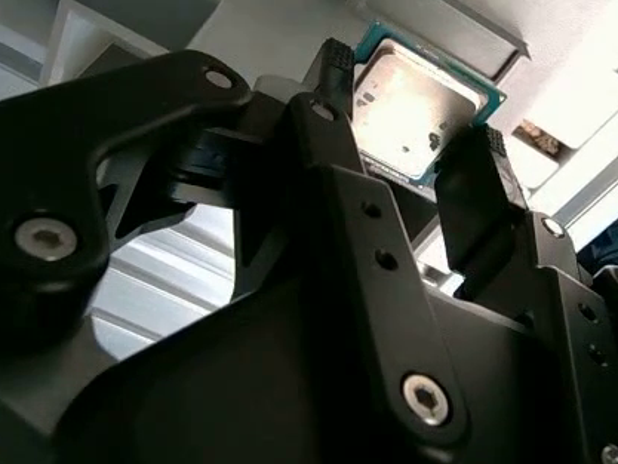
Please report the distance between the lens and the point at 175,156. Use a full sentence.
The distance between the lens and the point at 175,156 is 10.8 cm.
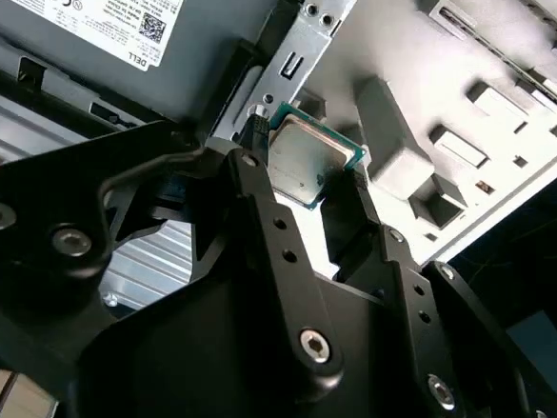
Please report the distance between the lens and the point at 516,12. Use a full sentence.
The distance between the lens and the point at 516,12 is 29.0 cm.
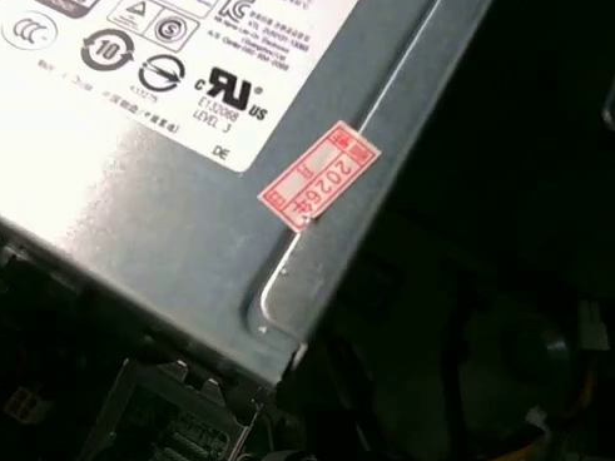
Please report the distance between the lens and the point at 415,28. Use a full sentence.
The distance between the lens and the point at 415,28 is 6.9 cm.
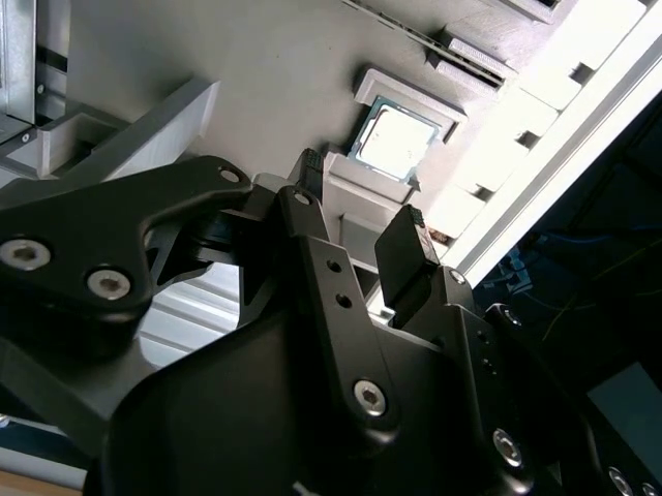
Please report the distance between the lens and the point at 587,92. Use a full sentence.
The distance between the lens and the point at 587,92 is 21.6 cm.
